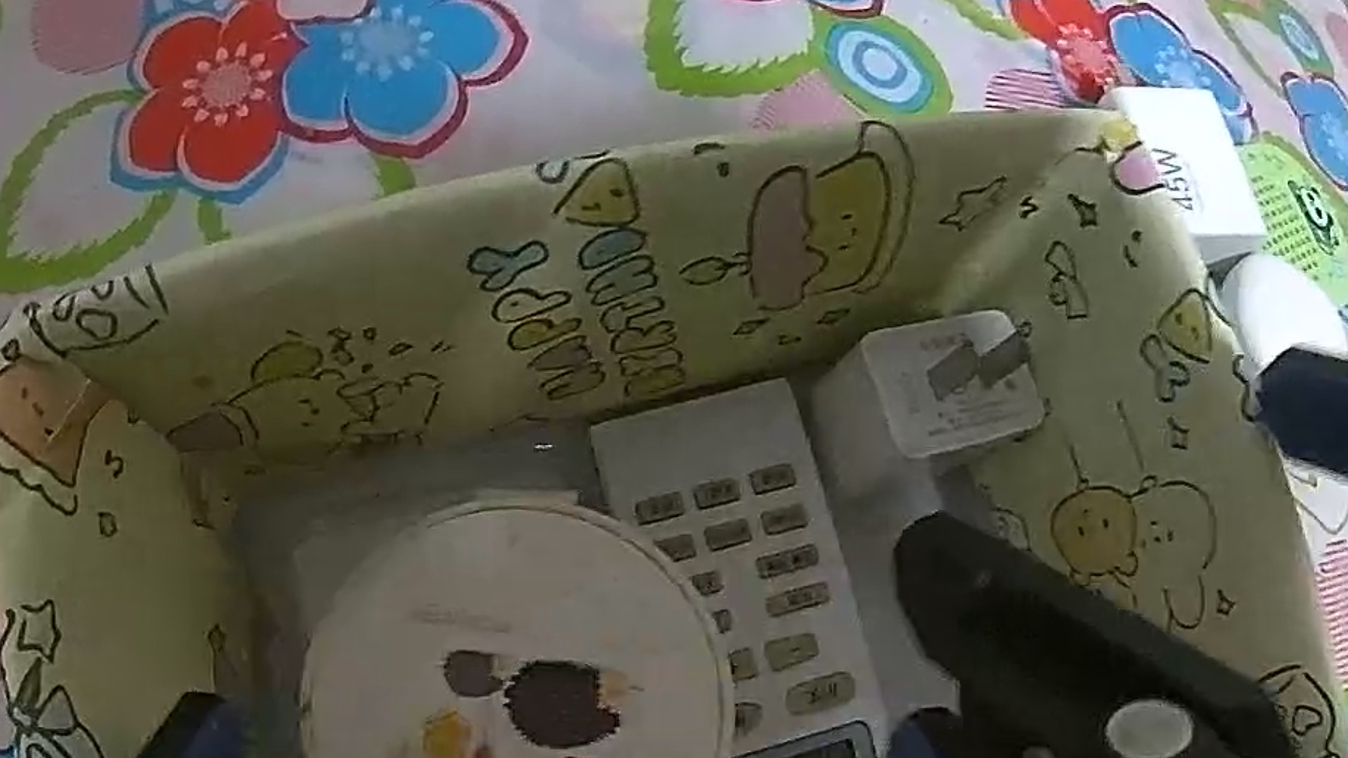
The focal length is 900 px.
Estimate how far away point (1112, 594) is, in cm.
15.9
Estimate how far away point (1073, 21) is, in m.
0.27
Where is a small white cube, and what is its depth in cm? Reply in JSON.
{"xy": [1182, 127], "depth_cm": 22.5}
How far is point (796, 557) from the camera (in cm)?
17.6
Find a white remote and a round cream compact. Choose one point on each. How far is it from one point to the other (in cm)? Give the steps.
White remote: pixel (716, 478), depth ≈ 18.1 cm
Round cream compact: pixel (513, 664), depth ≈ 15.0 cm
Offset across the image ≈ 5.0 cm
Depth offset = 18.1 - 15.0 = 3.1 cm
Total distance = sqrt(offset across the image^2 + depth offset^2) = sqrt(5.0^2 + 3.1^2) = 5.9 cm
